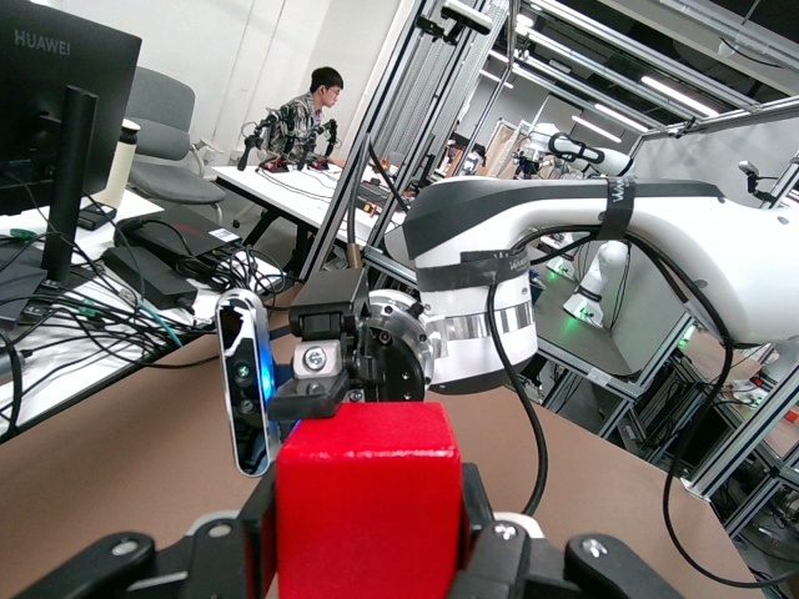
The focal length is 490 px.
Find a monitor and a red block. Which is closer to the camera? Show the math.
Monitor: pixel (54, 50), depth ≈ 75.6 cm
Red block: pixel (367, 486), depth ≈ 12.6 cm
Comparison: 12.6 < 75.6
Answer: red block
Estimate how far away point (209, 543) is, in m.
0.110
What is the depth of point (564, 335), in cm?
221.8
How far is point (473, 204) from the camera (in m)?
0.341
